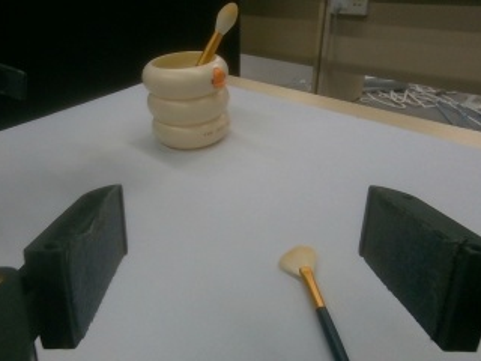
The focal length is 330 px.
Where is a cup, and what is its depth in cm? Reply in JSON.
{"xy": [188, 98], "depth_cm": 36.9}
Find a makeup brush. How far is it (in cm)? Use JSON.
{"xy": [298, 259], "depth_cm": 24.6}
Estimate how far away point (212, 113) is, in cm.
38.6
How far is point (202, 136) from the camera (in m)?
0.394
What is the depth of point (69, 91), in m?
0.566
